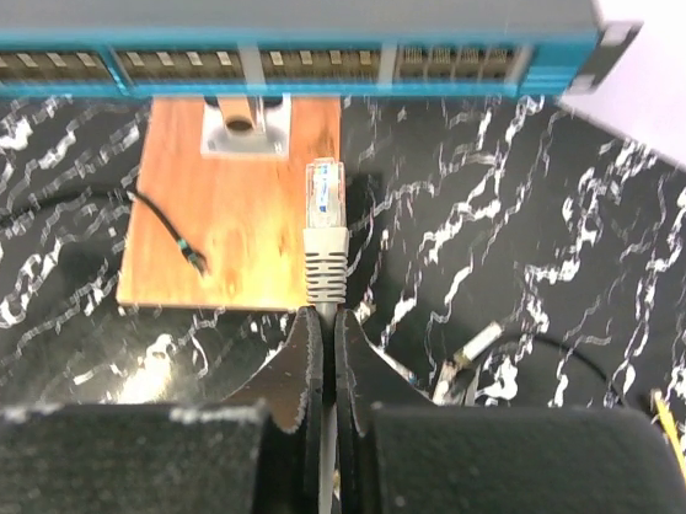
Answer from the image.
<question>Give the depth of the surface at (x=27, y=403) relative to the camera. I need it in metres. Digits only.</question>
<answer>0.449</answer>
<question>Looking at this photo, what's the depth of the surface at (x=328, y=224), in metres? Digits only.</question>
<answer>0.144</answer>
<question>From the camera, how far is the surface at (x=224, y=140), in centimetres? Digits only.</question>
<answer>54.5</answer>
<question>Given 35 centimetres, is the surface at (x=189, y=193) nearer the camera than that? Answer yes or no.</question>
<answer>no</answer>
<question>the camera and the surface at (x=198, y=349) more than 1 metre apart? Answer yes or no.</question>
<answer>no</answer>
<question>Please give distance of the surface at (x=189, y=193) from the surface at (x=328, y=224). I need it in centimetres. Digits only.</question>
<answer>41.6</answer>
